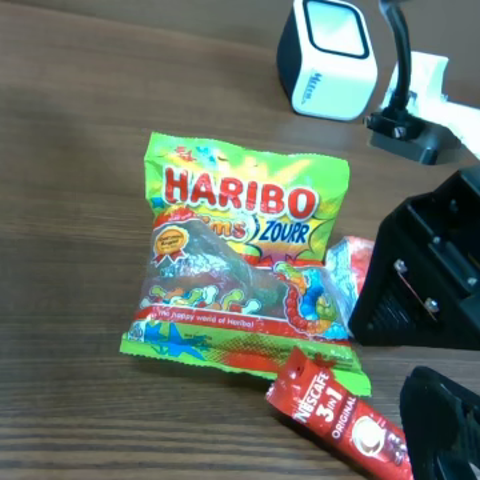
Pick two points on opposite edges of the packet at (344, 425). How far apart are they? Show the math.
True size ≈ 2.7 cm
Edge pixels: (331, 444), (361, 402)
Size in pixels = √((361 - 331)² + (444 - 402)²) = 52 px
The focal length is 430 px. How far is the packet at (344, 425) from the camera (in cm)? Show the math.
Depth = focal length × true size / size in pixels = 430 × 2.7 / 52 = 22.3 cm
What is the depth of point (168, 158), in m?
0.304
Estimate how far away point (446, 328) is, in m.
0.185
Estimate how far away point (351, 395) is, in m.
0.228
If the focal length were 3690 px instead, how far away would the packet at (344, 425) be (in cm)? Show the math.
Depth = focal length × true size / size in pixels = 3690 × 2.7 / 52 = 191.6 cm
